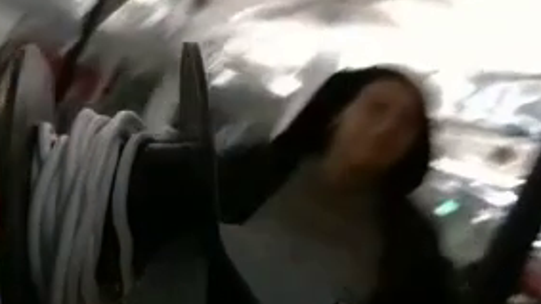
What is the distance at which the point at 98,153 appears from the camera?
10.5 centimetres

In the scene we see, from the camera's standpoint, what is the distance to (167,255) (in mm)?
89

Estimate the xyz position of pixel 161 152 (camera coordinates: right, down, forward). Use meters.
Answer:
(-0.019, 0.000, 0.107)

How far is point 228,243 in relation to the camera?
0.096m

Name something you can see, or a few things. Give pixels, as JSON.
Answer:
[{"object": "cord", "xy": [86, 207]}]

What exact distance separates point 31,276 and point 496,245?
2.238 feet

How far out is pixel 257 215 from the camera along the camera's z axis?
4.091ft

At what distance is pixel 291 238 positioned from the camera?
3.976 ft

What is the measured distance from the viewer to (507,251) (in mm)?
711

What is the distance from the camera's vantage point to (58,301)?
10.0 cm

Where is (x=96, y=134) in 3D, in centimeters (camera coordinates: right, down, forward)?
(-3.1, -0.3, 10.8)

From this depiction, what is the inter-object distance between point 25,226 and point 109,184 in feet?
0.055

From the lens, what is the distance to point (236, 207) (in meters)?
1.262

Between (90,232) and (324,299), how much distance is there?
0.145 ft
